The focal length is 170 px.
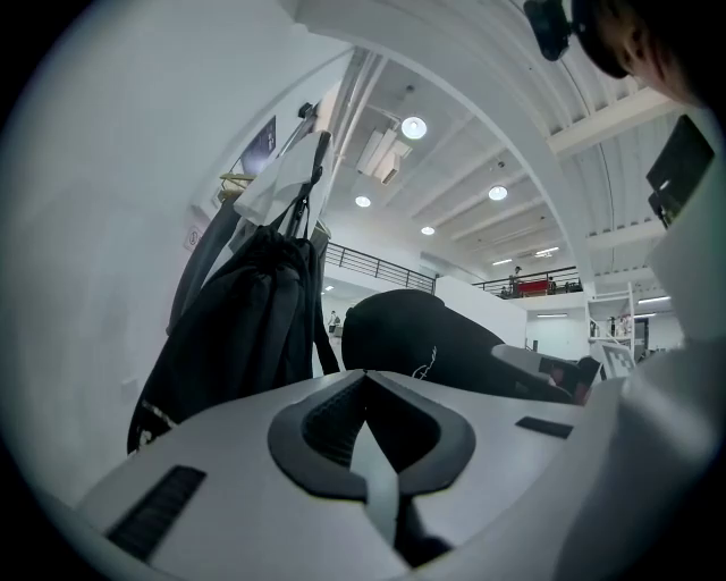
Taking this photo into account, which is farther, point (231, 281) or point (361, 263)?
point (361, 263)

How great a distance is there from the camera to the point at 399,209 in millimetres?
6972

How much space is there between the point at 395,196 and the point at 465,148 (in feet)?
10.36

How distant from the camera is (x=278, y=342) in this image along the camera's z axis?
0.17 meters

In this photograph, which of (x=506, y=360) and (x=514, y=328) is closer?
(x=506, y=360)

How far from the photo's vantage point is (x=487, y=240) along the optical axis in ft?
23.46

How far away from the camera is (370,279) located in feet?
21.73

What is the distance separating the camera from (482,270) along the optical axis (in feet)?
28.51

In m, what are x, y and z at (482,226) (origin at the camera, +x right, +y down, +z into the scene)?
(5.196, -2.665, 6.342)

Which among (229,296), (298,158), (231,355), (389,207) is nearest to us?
(231,355)

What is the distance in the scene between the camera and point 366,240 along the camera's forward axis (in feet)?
22.12

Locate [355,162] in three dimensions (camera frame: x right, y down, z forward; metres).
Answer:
(-0.209, -3.656, 4.374)

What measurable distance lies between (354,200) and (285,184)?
6970mm

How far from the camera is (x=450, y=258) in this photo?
8037 mm

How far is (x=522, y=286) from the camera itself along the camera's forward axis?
5.51 m

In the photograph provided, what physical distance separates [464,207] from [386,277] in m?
4.22

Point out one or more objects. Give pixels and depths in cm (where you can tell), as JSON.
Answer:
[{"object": "cap", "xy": [420, 342]}, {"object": "rack pole", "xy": [307, 127]}, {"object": "bag", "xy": [244, 330], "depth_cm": 14.8}]

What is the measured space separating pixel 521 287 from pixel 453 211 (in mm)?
4227
